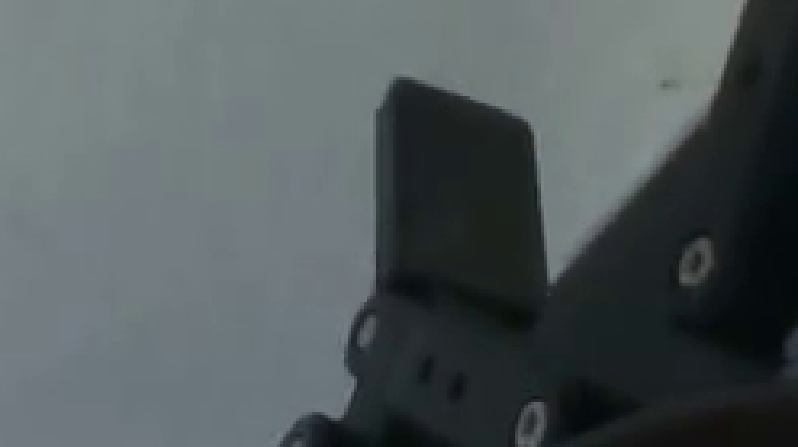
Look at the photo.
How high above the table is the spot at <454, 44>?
It's 0 mm up.

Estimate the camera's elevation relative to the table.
It's 332 mm up.

